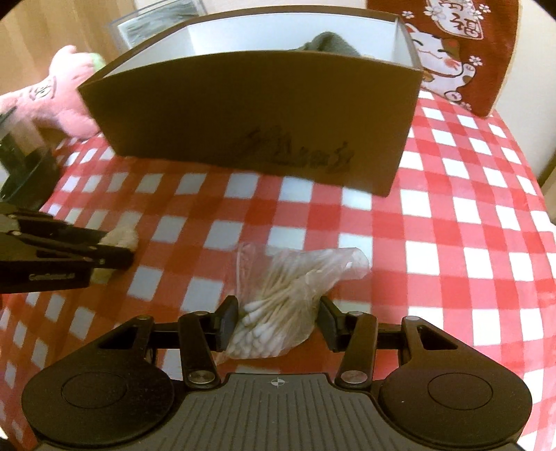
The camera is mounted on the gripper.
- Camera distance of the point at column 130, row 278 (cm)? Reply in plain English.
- Somewhere near 19.6 centimetres.
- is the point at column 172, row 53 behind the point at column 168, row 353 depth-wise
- Yes.
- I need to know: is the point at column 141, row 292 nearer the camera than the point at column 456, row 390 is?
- No.
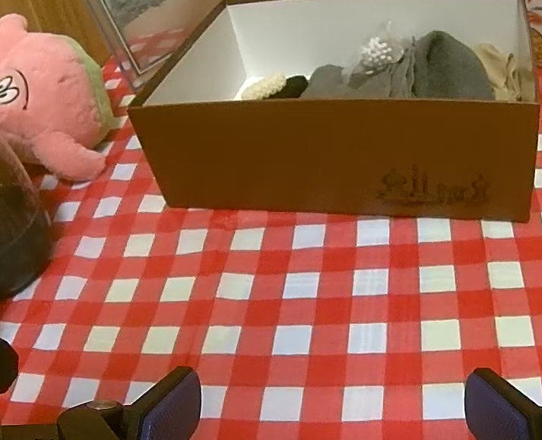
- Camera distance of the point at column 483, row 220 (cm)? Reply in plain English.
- Somewhere near 44.9 centimetres.
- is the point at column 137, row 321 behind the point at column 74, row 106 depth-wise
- No.
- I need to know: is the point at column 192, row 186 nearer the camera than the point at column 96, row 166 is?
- Yes.
